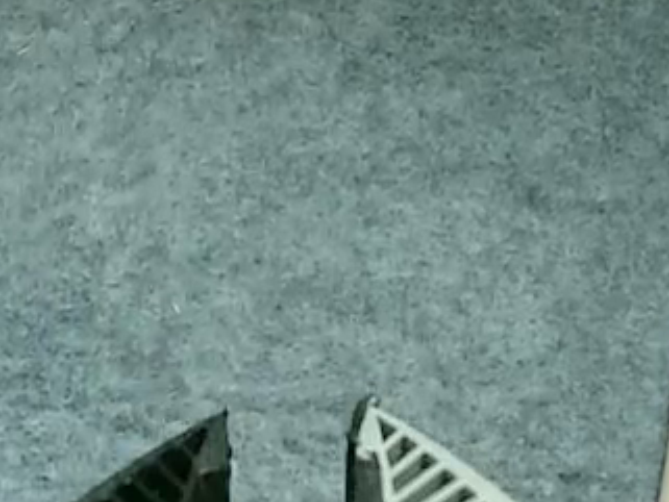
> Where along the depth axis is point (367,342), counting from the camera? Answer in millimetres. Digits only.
203
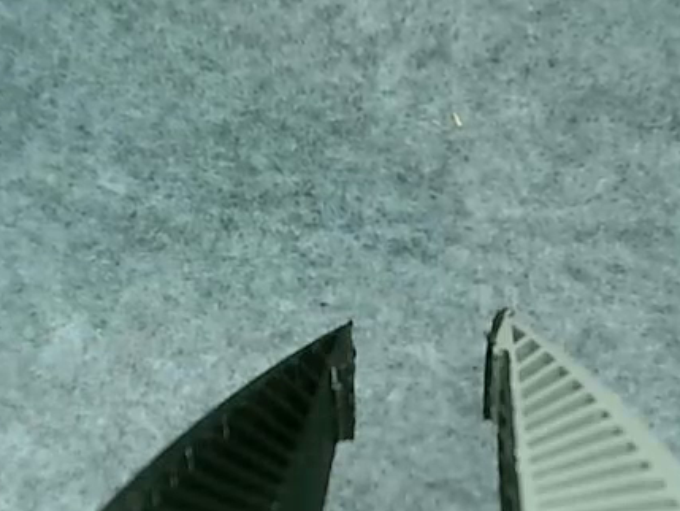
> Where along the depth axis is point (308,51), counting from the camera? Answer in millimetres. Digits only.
136
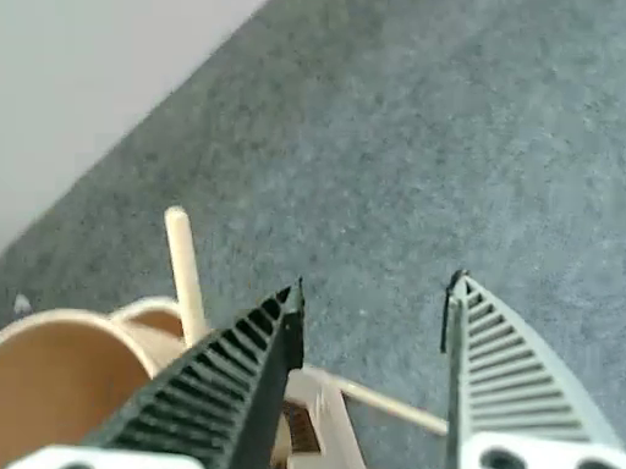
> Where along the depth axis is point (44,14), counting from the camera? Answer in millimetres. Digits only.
335
